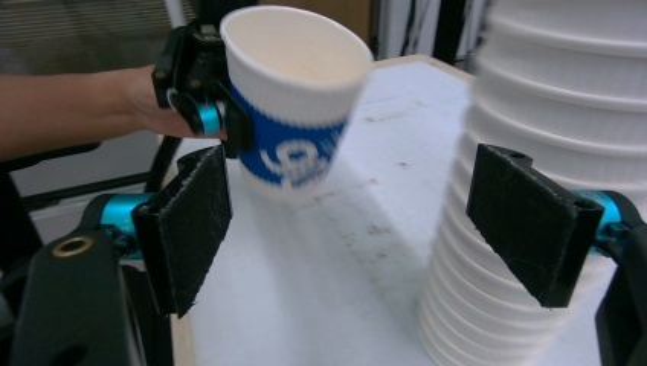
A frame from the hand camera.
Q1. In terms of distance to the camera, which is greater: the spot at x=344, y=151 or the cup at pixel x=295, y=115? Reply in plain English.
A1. That's the spot at x=344, y=151.

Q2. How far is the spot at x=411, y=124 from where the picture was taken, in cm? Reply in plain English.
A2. 47.9 cm or so.

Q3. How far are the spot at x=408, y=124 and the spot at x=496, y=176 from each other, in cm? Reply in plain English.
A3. Best guess: 39.9 cm.

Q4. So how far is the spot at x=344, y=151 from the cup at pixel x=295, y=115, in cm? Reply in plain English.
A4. About 27.2 cm, straight-line.

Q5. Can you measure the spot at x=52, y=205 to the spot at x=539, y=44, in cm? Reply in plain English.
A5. Roughly 177.6 cm.

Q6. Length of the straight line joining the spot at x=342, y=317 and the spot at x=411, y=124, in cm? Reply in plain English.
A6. That's roughly 31.7 cm.

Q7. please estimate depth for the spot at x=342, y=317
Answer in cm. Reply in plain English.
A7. Approximately 24.8 cm.

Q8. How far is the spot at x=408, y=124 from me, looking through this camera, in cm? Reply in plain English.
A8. I'd estimate 47.9 cm.

